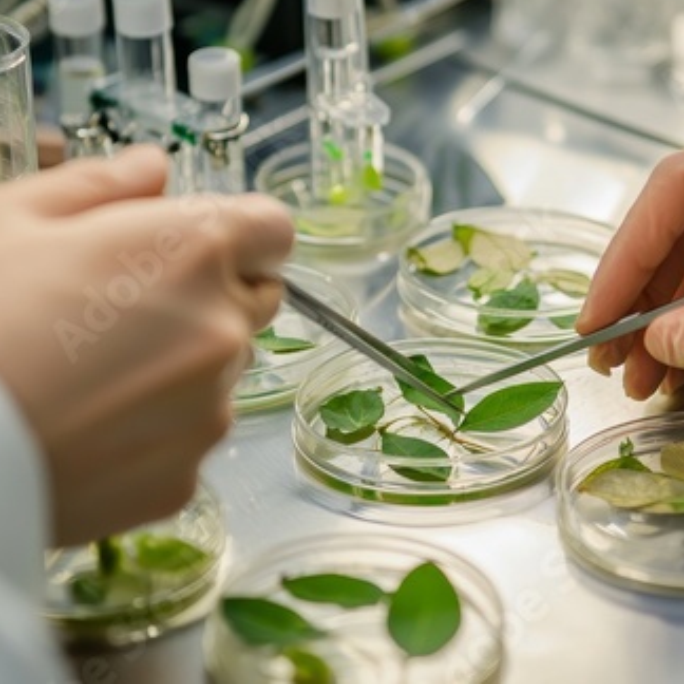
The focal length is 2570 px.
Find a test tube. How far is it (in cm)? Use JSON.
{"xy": [216, 121], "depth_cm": 94.7}
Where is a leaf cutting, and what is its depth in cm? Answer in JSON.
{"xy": [431, 421], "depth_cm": 84.8}
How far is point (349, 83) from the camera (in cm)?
98.6
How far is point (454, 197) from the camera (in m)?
1.01
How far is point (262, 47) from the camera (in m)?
1.13
